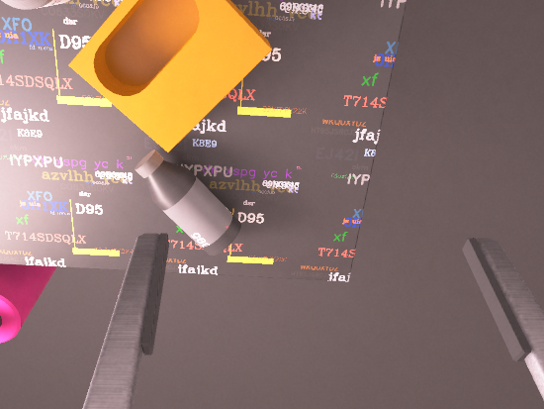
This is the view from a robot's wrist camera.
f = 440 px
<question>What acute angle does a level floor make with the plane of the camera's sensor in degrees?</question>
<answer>29 deg.</answer>
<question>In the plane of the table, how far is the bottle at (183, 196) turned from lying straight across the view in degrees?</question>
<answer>52 deg.</answer>
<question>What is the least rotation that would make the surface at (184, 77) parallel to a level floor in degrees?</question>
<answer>0 deg.</answer>
